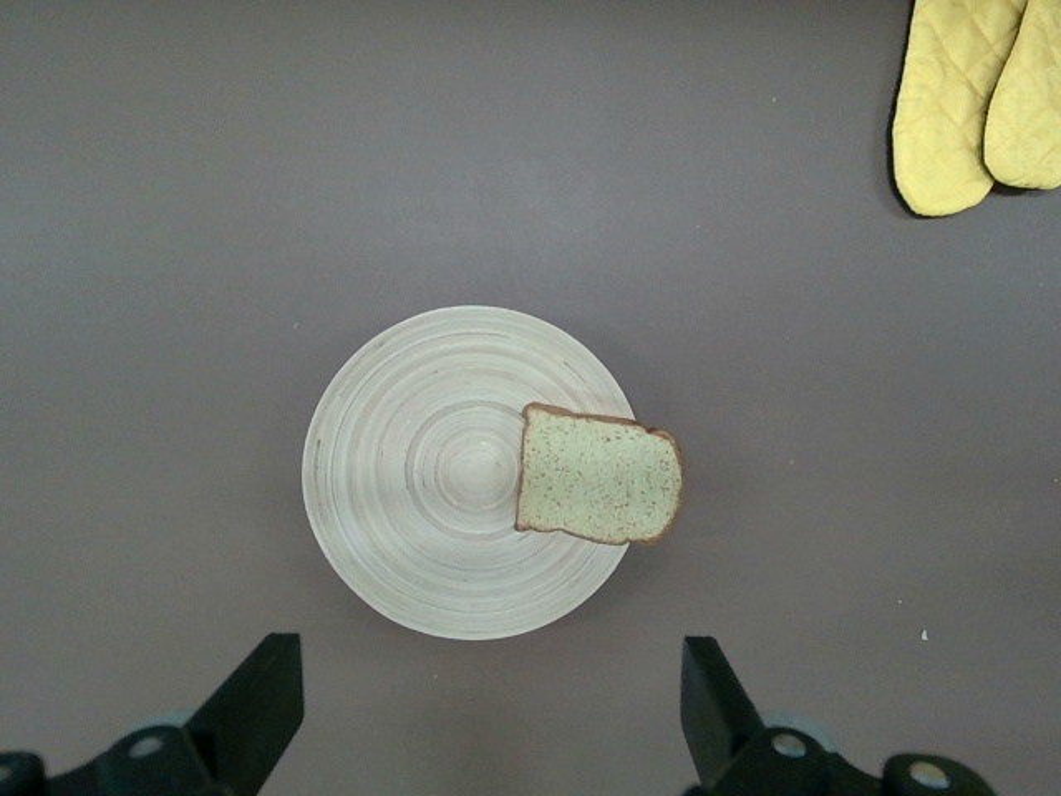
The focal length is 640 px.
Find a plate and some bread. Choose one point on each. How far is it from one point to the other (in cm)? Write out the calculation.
Plate: at (410, 456), depth ≈ 58.2 cm
Bread: at (599, 476), depth ≈ 55.2 cm
Gap in the image plane ≈ 16.9 cm
Depth gap = 58.2 - 55.2 = 3.0 cm
Straight-line distance = √(gap in the image plane² + depth gap²) = √(16.9² + 3.0²) = 17.2 cm
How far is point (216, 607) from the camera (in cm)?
60.9
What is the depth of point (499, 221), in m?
0.570
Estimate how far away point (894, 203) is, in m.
0.575
